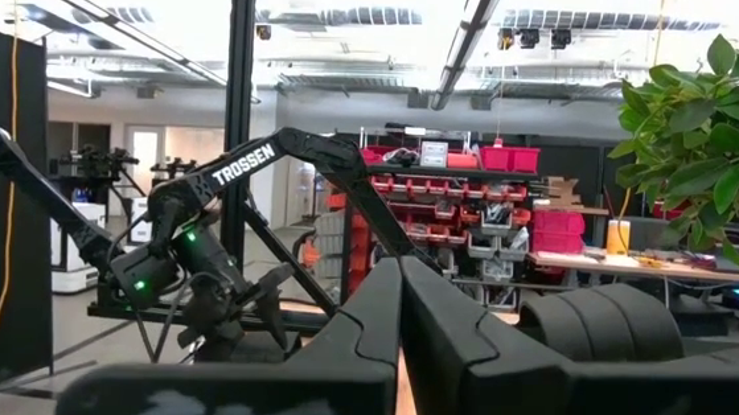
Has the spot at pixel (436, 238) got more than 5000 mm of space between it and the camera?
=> No
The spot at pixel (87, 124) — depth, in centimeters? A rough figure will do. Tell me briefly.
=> The depth of the spot at pixel (87, 124) is 444 cm.
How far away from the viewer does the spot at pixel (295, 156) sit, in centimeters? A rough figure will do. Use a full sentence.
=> The spot at pixel (295, 156) appears at a camera distance of 63 cm.
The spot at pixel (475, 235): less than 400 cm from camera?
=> Yes
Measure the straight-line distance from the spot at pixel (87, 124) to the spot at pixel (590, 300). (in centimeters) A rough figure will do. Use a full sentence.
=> The spot at pixel (87, 124) and the spot at pixel (590, 300) sit about 531 cm from each other.
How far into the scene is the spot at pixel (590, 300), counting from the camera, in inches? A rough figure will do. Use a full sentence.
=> From the lens, the spot at pixel (590, 300) is about 11 in away.
